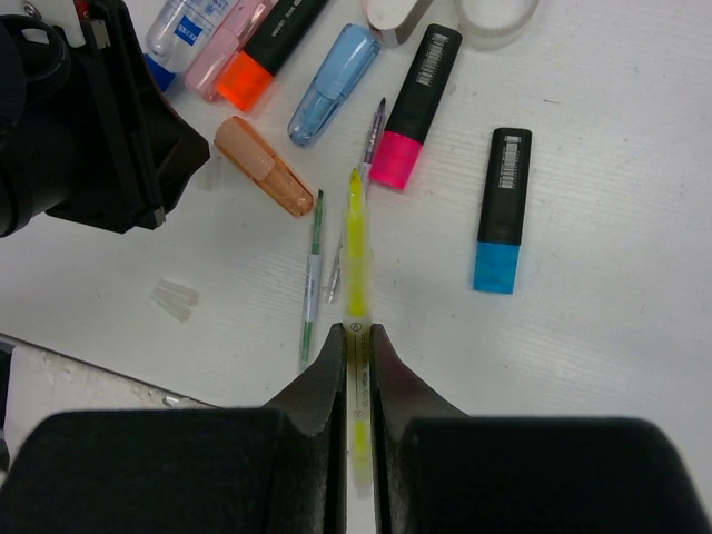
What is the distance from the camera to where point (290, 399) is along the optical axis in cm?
8.5

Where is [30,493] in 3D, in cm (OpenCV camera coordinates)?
(-2.3, 1.5, 3.0)

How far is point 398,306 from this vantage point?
0.309 meters

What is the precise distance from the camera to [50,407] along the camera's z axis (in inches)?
14.29

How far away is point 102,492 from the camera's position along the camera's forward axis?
0.030 metres

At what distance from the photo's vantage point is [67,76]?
0.162 metres

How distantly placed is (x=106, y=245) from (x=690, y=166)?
41.5 cm

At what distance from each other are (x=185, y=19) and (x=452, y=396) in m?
0.311

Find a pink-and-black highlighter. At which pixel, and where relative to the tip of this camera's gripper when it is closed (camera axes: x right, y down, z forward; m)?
(413, 107), offset (0.032, -0.123, 0.128)

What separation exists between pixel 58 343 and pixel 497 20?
408 millimetres

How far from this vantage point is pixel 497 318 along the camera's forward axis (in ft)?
0.977

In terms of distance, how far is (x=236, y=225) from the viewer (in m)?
0.322

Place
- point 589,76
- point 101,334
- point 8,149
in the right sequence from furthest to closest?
1. point 101,334
2. point 589,76
3. point 8,149

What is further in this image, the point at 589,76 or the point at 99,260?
the point at 99,260

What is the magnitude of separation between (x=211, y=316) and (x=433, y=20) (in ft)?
0.854

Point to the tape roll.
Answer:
(494, 15)

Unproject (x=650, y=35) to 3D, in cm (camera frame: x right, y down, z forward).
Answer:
(17.4, -14.6, 26.4)

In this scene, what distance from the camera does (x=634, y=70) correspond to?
267 mm

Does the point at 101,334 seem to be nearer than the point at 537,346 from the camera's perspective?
No

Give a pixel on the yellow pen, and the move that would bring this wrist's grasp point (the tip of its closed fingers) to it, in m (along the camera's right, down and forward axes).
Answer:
(357, 244), offset (-0.001, -0.027, -0.020)

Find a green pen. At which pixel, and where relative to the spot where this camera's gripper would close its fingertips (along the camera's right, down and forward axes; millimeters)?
(312, 278), offset (-36, -14, 161)
